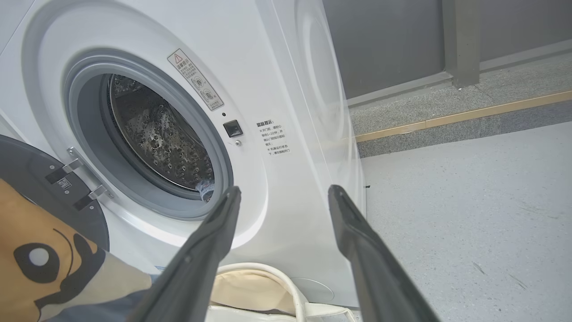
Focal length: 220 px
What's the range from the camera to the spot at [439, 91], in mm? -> Its depth is about 984 mm.
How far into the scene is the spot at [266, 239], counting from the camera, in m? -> The spot at [266, 239] sits about 0.413 m away.
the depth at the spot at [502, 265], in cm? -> It's about 48.0 cm away.
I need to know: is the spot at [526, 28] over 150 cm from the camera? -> nope
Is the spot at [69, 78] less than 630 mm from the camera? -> yep
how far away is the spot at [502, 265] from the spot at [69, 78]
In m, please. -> Close to 0.933 m.
